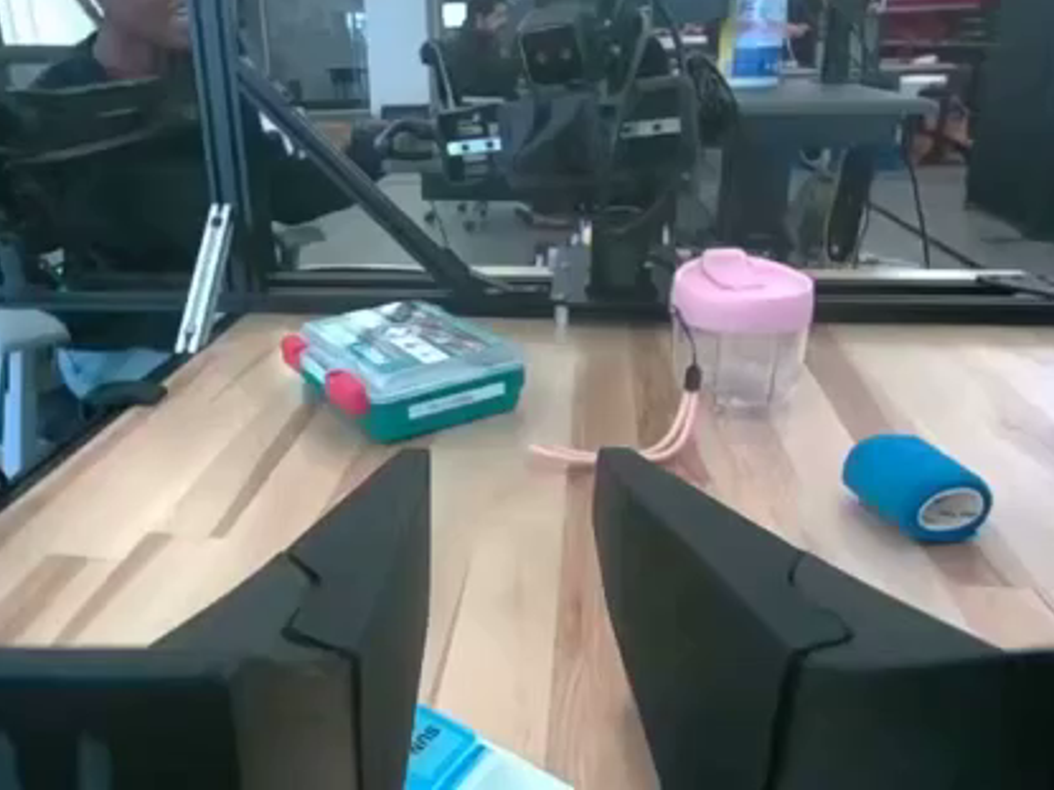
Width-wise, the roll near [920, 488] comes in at 4.2 centimetres.
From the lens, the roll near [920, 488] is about 40.1 centimetres away.
